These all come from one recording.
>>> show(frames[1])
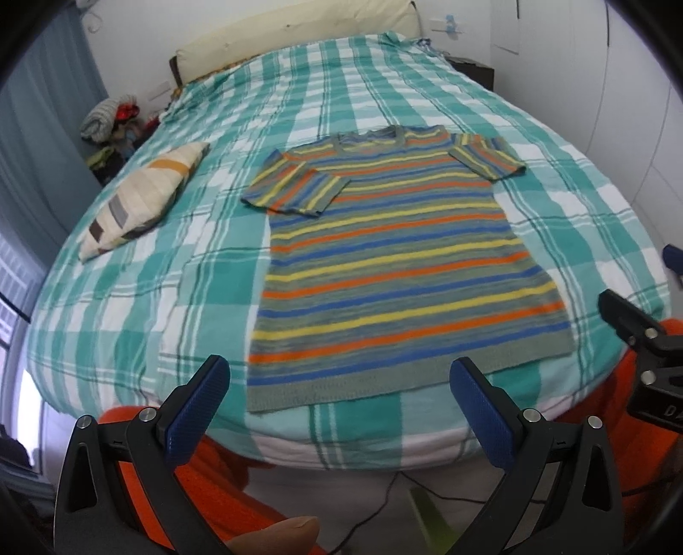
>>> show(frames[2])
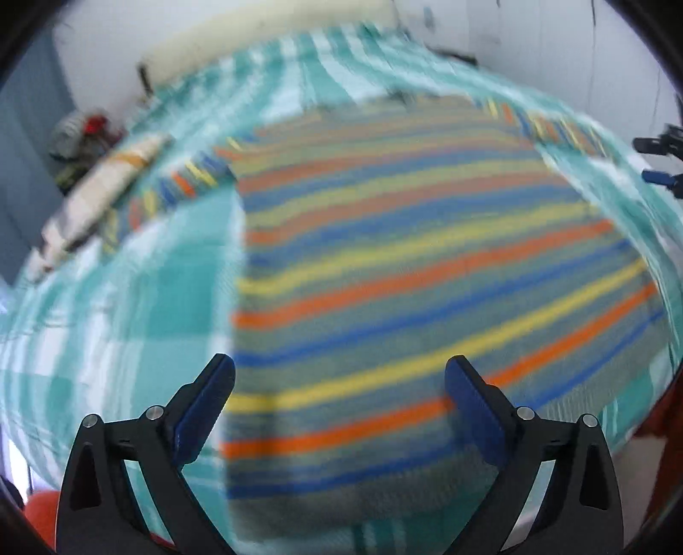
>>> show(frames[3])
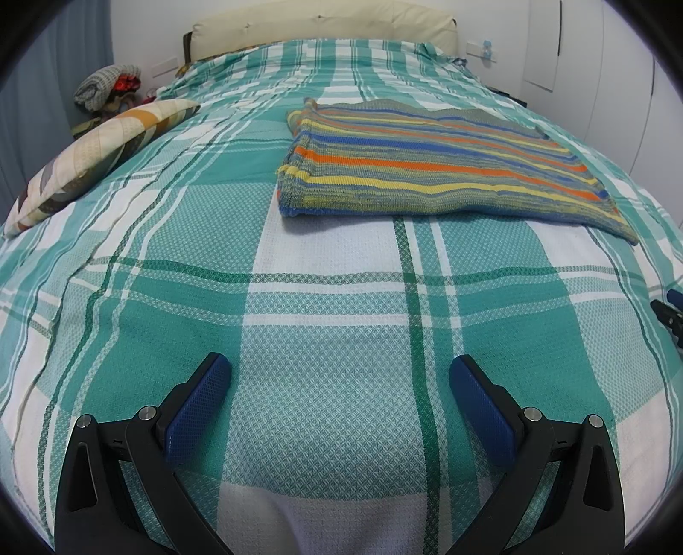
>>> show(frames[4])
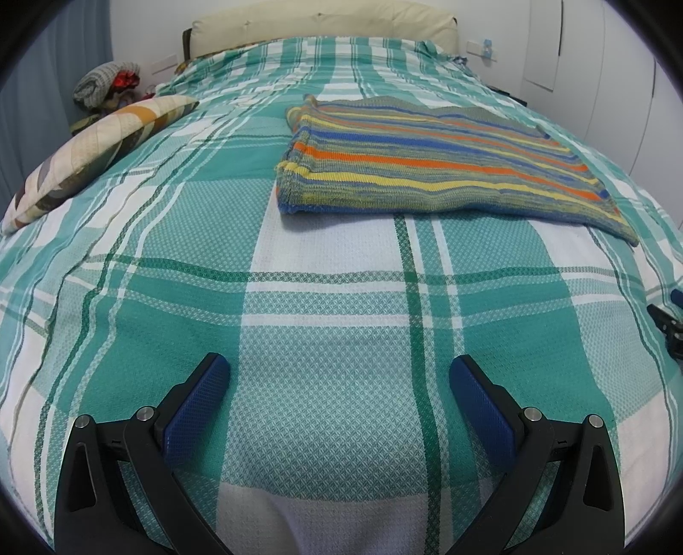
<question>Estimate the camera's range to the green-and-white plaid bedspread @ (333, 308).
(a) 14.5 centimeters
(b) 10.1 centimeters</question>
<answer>(b)</answer>
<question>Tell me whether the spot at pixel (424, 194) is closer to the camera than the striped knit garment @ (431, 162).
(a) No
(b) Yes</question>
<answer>(b)</answer>
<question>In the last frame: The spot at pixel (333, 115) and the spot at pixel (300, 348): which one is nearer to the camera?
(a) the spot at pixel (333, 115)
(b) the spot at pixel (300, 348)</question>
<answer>(b)</answer>
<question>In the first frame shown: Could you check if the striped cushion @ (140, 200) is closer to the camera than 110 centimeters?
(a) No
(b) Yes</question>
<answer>(b)</answer>
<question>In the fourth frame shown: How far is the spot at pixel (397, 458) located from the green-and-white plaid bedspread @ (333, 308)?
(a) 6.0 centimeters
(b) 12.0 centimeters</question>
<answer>(a)</answer>
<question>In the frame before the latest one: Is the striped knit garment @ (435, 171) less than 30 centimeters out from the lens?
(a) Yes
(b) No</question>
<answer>(a)</answer>
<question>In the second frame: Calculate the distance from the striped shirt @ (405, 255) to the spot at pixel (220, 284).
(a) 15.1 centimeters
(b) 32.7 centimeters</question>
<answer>(a)</answer>
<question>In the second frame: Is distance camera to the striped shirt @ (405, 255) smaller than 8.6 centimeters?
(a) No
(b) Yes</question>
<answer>(a)</answer>
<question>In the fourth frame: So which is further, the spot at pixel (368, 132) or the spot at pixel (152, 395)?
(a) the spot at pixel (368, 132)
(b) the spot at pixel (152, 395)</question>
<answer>(a)</answer>
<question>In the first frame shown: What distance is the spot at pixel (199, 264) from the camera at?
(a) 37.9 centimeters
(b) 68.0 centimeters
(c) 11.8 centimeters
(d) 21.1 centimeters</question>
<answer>(a)</answer>
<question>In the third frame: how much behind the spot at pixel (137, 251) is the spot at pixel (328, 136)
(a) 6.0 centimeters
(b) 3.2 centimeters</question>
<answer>(a)</answer>
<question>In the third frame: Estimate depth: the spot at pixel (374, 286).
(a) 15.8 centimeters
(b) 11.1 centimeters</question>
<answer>(b)</answer>
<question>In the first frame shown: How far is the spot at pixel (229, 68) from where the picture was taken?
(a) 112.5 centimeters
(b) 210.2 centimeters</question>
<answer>(a)</answer>
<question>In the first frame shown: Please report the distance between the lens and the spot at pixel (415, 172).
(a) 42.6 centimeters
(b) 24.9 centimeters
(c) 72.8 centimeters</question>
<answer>(a)</answer>
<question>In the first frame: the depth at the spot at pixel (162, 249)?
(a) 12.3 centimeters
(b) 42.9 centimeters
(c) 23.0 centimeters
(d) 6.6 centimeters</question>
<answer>(b)</answer>
